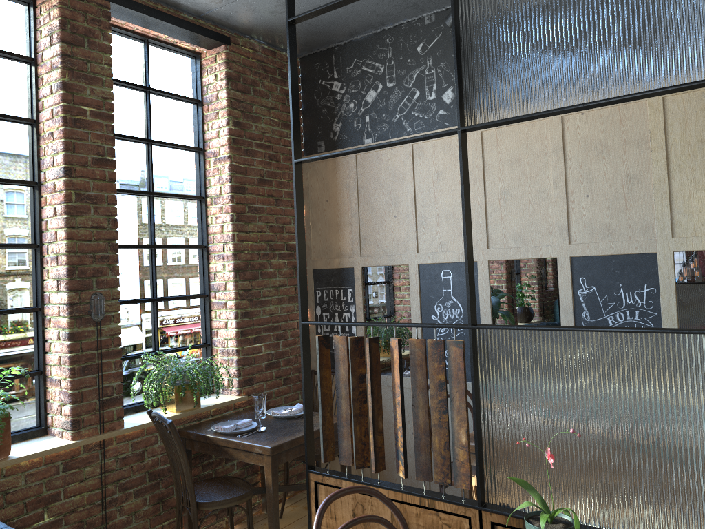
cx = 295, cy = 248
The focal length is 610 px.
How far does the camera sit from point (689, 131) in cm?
312

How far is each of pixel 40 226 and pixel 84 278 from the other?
39cm

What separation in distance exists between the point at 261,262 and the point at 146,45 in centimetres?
164

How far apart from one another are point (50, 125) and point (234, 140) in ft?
4.18

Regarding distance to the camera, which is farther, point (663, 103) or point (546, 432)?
point (663, 103)

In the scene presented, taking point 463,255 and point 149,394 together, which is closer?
point 149,394

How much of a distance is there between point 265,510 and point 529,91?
129 inches

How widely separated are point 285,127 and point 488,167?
5.12 feet

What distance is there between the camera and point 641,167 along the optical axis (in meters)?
3.26

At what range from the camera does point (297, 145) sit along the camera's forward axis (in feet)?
8.28

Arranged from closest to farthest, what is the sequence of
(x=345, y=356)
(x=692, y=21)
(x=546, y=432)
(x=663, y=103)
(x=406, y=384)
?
1. (x=692, y=21)
2. (x=546, y=432)
3. (x=345, y=356)
4. (x=663, y=103)
5. (x=406, y=384)

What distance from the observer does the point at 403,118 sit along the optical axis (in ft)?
13.7

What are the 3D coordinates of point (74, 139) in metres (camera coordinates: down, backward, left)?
(-0.58, -3.21, 1.17)

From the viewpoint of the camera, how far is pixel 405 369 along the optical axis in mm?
4160

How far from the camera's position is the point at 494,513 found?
6.46 ft

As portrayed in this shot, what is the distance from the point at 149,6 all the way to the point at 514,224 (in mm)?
2574

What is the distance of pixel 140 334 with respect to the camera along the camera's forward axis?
12.5 ft

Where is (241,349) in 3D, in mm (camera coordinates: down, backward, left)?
(679, -4092, 360)

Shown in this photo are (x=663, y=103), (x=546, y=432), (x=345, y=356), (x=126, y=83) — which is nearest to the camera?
(x=546, y=432)

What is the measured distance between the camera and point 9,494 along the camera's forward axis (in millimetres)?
2846

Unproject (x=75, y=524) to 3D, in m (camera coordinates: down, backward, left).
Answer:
(1.41, -3.10, 1.12)

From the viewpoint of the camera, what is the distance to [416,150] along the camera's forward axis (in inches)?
162
